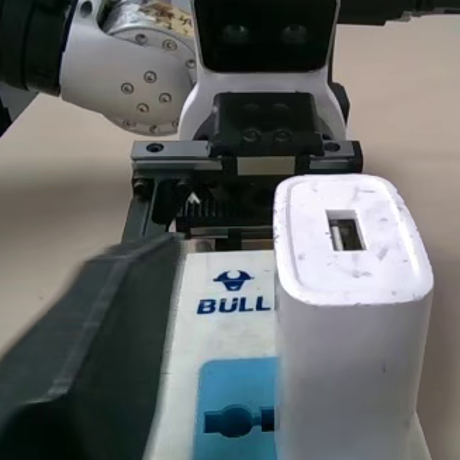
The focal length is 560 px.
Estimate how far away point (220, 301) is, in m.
0.150
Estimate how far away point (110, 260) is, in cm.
7.9
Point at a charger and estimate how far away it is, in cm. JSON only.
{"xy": [352, 284], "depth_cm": 9.1}
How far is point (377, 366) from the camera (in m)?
0.091
